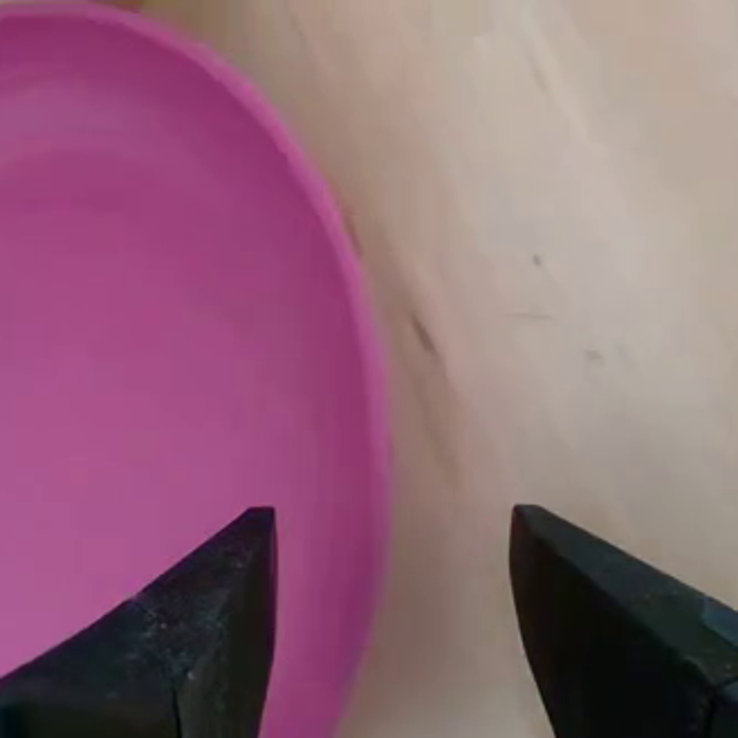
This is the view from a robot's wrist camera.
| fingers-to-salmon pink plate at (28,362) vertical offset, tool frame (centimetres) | up by 0.6 |
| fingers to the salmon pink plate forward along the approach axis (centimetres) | 6.8 |
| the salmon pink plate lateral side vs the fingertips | left |
